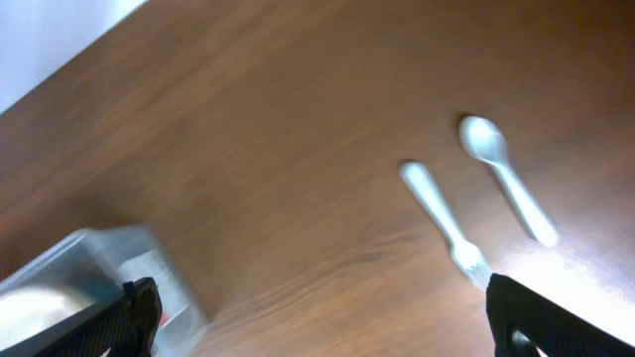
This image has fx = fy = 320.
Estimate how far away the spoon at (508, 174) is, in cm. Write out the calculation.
Actual span ~ 16.9 cm
Endpoints: (465, 117), (558, 239)
Span in the image = sqrt((558 - 465)**2 + (239 - 117)**2) = 153 px
Distance from the camera = focal length * actual span / span in the image = 320 * 16.9 / 153 = 35.3 cm
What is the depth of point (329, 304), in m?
0.394
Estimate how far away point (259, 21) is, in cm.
38.8
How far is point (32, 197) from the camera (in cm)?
45.1
